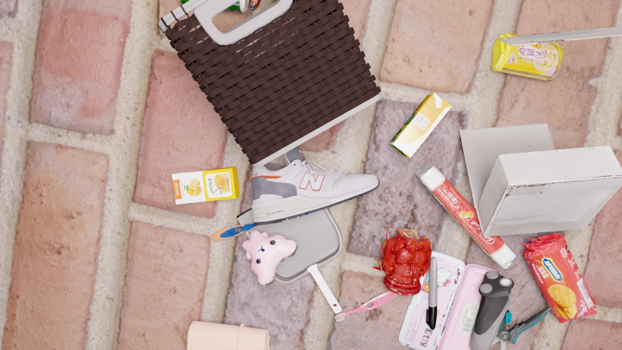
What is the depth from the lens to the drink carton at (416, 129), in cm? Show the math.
Edges: (442, 98), (399, 152)
True size across the line of sight: about 12.5 cm
Apparent size = sqrt((442 - 399)^2 + (152 - 98)^2) = 69 px
Focal length: about 450 px
Distance = focal length * true size / apparent size = 450 * 12.5 / 69 = 81.5 cm
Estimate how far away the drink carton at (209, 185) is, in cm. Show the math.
Edges: (173, 189), (238, 182)
True size across the line of sight: about 12.6 cm
Apparent size = sqrt((238 - 173)^2 + (189 - 182)^2) = 65 px
Distance = focal length * true size / apparent size = 450 * 12.6 / 65 = 87.2 cm
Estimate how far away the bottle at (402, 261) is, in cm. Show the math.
Edges: (415, 230), (392, 292)
True size across the line of sight: about 12.4 cm
Apparent size = sqrt((415 - 392)^2 + (292 - 230)^2) = 66 px
Distance = focal length * true size / apparent size = 450 * 12.4 / 66 = 84.5 cm
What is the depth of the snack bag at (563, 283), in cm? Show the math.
Edges: (538, 236), (579, 317)
True size across the line of sight: about 16.8 cm
Apparent size = sqrt((579 - 538)^2 + (317 - 236)^2) = 91 px
Distance = focal length * true size / apparent size = 450 * 16.8 / 91 = 83.1 cm
